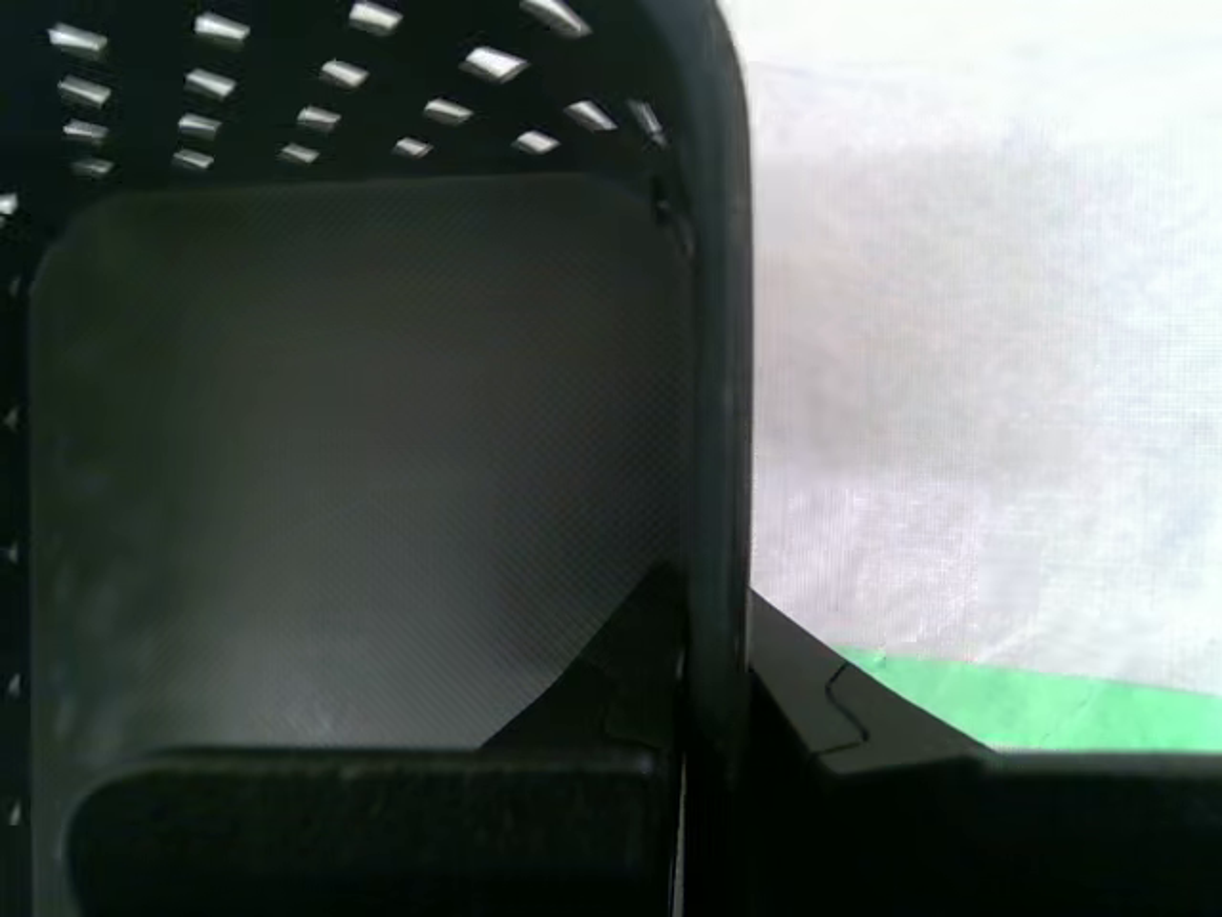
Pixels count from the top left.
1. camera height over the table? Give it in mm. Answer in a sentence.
The camera is at 187 millimeters.
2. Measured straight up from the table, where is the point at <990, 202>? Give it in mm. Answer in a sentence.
It's 0 millimeters up.
